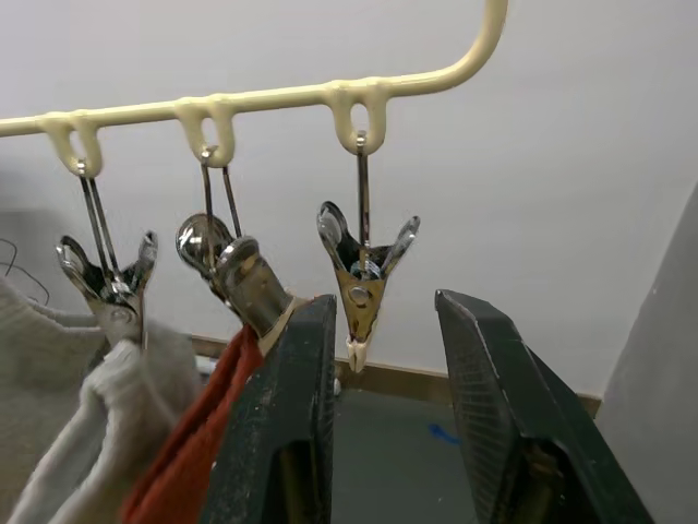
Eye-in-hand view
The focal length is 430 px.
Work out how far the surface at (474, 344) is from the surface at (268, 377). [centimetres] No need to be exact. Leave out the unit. 4
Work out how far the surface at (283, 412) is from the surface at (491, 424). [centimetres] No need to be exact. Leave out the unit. 3
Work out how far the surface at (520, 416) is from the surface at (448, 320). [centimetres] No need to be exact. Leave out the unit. 3
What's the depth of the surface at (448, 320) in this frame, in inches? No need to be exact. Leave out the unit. 4
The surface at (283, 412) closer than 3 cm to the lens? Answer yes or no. No
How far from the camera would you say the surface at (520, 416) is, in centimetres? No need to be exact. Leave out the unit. 6
